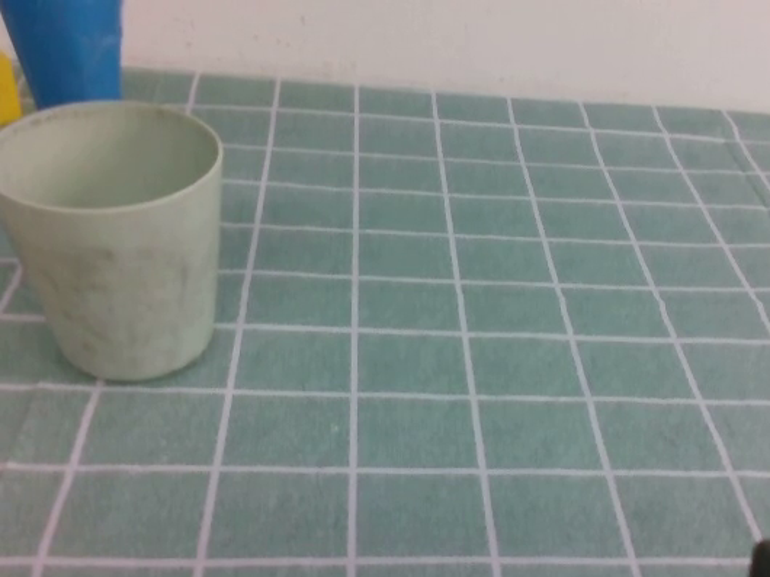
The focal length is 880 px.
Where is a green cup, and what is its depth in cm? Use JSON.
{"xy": [119, 236], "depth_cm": 29.3}
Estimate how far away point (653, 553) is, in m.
0.320
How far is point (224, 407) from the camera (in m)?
0.349
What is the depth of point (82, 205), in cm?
35.6
